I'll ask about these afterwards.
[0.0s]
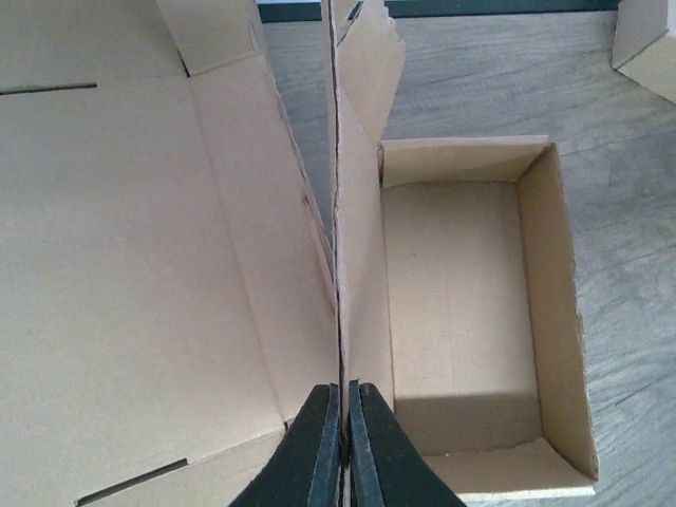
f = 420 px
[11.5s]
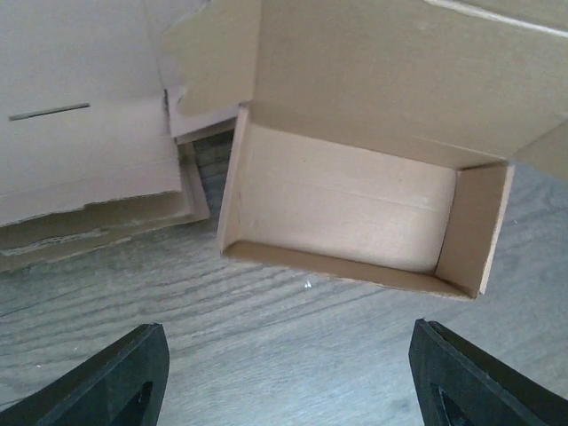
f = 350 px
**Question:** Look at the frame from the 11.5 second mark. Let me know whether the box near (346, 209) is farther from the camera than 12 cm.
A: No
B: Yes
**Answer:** B

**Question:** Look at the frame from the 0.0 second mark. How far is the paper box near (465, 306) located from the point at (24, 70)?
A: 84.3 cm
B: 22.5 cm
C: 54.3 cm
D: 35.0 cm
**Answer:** D

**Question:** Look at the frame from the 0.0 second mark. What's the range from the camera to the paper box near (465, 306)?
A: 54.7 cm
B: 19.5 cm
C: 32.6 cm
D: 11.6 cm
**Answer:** C

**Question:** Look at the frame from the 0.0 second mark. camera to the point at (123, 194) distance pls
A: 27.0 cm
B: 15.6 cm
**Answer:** A

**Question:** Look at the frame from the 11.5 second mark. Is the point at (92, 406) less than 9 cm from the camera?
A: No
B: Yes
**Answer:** B

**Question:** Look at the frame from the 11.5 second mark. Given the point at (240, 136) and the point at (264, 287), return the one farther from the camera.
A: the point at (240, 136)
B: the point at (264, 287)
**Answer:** B

